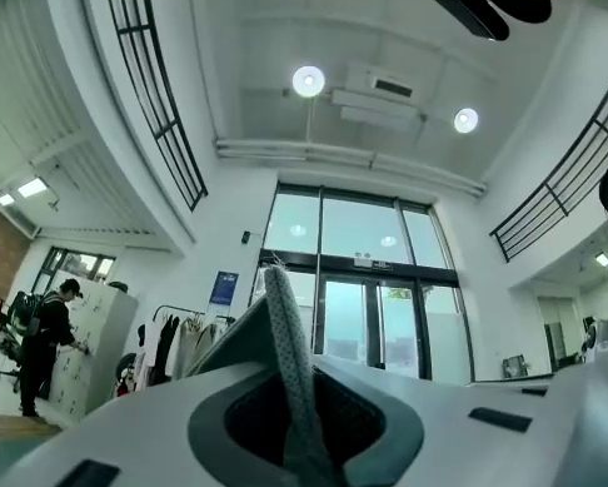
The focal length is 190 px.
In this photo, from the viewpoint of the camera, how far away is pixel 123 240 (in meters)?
2.417

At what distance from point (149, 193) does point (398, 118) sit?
13.242 ft

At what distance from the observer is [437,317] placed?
8.305 ft

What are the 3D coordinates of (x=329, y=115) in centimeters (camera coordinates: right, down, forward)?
(49.3, -243.8, 331.3)

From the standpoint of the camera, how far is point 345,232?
3.250m

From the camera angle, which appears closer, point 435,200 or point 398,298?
point 398,298

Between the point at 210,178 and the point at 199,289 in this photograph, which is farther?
the point at 210,178

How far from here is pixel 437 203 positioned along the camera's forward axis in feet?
11.967

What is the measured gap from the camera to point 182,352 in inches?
59.15

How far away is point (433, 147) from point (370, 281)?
3215mm

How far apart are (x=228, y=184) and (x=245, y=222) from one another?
996 millimetres

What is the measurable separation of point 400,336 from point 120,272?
4.295 metres

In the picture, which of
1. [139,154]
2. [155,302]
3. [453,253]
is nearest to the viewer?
[139,154]

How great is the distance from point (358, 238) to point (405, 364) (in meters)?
2.092

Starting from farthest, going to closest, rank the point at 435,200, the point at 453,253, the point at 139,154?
1. the point at 435,200
2. the point at 453,253
3. the point at 139,154

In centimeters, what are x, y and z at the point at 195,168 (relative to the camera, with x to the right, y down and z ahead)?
(-168.3, -121.7, 268.8)

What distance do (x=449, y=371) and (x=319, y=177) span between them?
3971 millimetres

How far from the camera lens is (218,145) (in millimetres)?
3416

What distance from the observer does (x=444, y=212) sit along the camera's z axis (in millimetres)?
3406

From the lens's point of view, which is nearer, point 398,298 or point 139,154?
point 139,154

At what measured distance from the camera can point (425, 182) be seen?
3732 millimetres

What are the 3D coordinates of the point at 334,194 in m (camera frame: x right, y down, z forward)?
(0.610, -0.980, 3.762)

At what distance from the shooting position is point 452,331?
2.415 m
